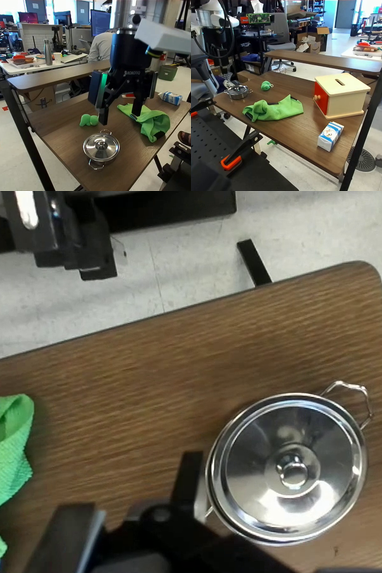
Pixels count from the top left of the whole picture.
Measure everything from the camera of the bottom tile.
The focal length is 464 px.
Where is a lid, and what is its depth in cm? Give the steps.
Location: (260, 459)
Edge pixels: (219, 435), (355, 502)
Size in pixels = sqrt((355 - 219)**2 + (502 - 435)**2) = 152 px
True size ~ 9.6 cm
Depth = focal length * true size / size in pixels = 464 * 9.6 / 152 = 29.3 cm
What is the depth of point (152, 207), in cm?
90.0
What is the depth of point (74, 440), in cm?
30.5
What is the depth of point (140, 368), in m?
0.30
